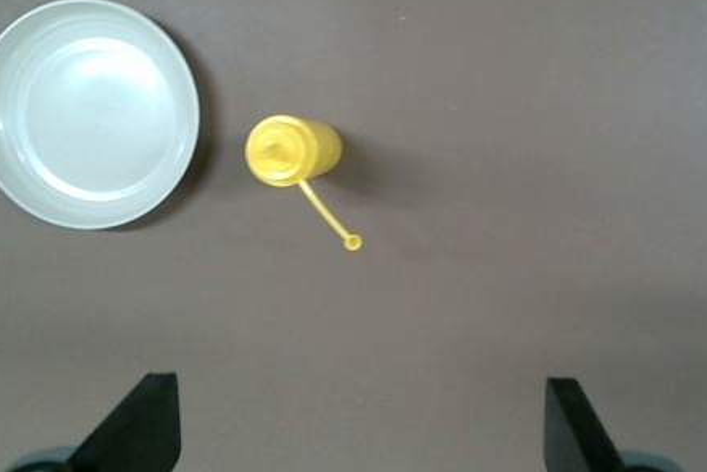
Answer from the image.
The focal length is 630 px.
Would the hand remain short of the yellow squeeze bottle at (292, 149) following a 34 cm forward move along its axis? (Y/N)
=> N
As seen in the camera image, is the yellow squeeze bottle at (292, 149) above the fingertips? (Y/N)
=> Y
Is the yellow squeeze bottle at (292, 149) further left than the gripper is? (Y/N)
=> Y
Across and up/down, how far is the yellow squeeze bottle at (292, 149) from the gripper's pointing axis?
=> left: 6.2 cm and up: 4.1 cm
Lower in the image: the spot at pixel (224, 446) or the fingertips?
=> the spot at pixel (224, 446)
